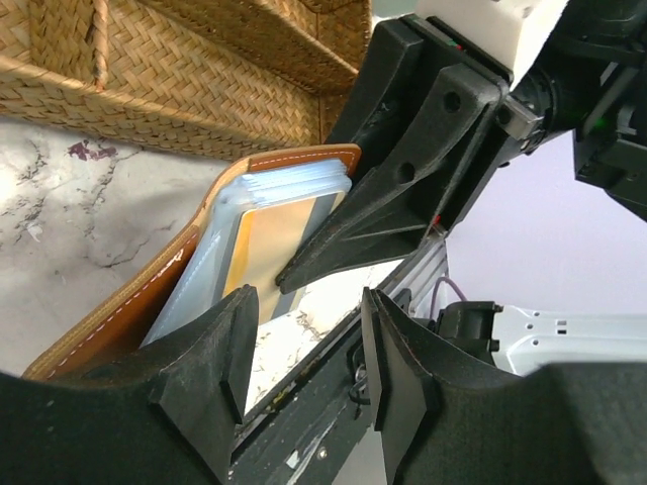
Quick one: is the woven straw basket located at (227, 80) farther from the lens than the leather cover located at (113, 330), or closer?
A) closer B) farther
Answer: B
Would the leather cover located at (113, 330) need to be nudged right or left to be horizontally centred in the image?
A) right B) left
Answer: A
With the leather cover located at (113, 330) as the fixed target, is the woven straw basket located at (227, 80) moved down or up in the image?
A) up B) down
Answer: B
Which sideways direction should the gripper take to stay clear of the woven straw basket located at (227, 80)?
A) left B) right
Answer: B
